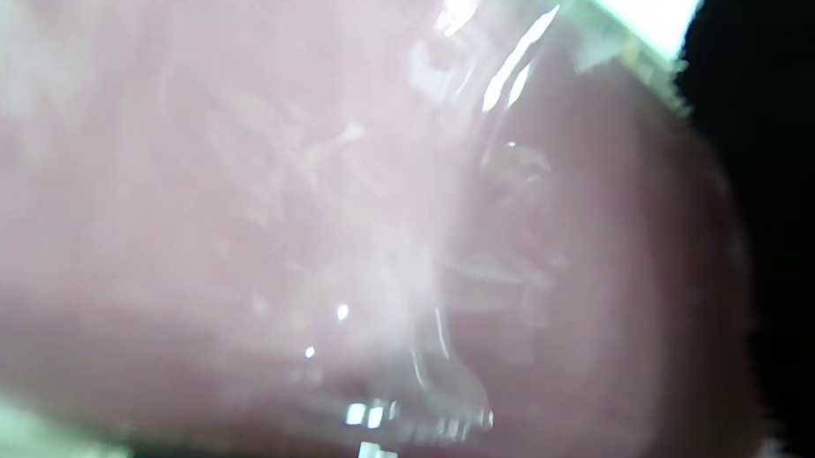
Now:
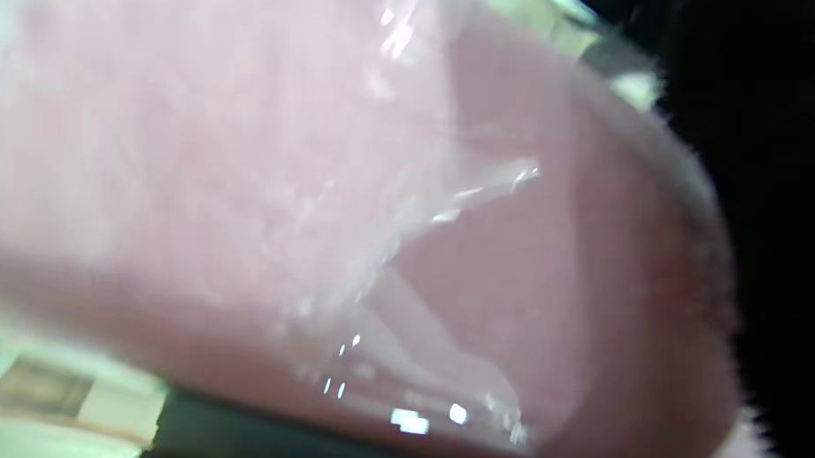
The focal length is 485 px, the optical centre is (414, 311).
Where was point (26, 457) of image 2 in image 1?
out of view
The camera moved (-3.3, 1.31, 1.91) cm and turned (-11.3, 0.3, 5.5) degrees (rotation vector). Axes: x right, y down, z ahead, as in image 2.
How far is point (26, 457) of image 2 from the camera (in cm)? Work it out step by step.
In image 1: out of view, so can't triangulate
Depth by eye ~ 43.4 cm
